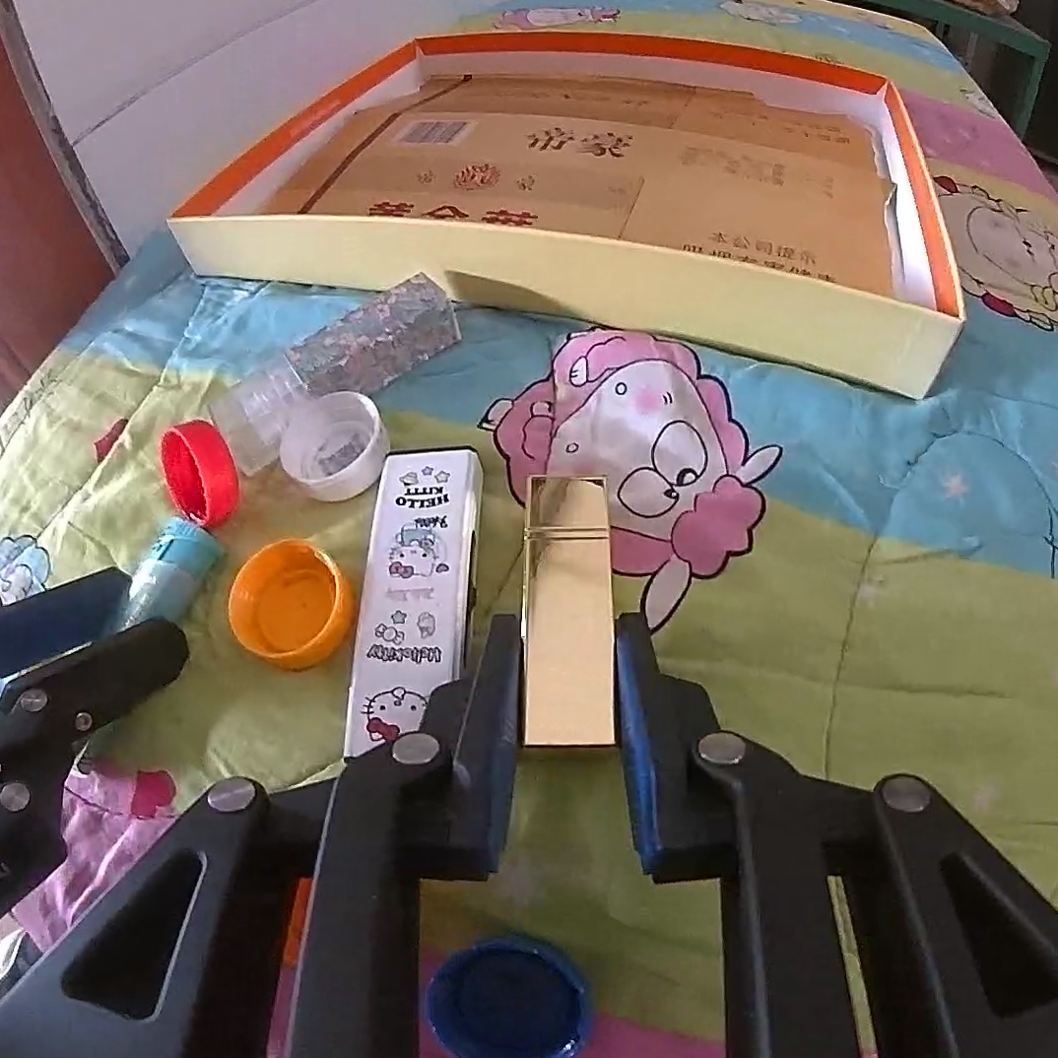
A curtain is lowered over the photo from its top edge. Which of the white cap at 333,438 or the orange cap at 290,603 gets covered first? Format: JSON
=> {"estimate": "the white cap"}
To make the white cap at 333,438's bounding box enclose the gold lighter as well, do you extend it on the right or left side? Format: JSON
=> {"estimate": "right"}
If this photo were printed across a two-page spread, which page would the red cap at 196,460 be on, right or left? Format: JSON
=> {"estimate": "left"}
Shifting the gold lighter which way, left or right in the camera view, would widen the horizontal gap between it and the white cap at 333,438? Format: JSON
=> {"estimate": "right"}
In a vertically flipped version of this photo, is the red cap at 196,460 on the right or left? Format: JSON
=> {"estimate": "left"}
